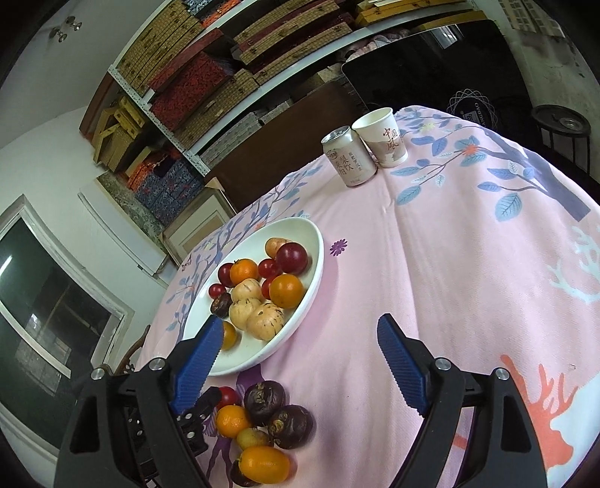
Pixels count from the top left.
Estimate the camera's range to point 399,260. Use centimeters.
Roughly 21.3 centimeters.

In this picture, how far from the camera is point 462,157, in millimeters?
Roughly 222 millimeters.

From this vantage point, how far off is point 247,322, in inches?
Roughly 9.2 inches.

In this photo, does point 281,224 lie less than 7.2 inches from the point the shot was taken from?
No.

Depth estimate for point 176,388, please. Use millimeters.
Roughly 63 millimeters.

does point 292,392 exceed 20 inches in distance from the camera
No.

